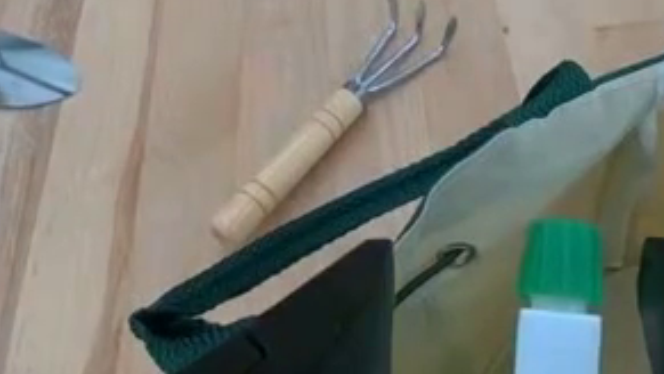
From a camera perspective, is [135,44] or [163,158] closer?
[163,158]

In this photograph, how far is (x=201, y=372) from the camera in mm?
69

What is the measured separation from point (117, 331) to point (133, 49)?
166 millimetres

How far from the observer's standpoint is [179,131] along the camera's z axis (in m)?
0.387

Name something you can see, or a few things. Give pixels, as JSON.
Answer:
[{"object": "green cap", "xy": [564, 263]}]

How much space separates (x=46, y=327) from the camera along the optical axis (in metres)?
0.342

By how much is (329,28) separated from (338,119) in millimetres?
76

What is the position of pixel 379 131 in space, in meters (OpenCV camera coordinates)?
(0.025, -0.028, 0.363)

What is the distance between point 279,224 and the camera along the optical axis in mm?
341

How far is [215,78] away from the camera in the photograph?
1.316ft

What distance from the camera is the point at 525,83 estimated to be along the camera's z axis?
36.1cm

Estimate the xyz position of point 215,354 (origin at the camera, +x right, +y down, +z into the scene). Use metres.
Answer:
(-0.011, 0.016, 0.073)

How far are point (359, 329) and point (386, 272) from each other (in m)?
0.014

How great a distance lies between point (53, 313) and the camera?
345mm

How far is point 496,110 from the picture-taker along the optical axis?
1.169 feet

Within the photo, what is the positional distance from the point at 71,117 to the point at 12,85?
0.044m
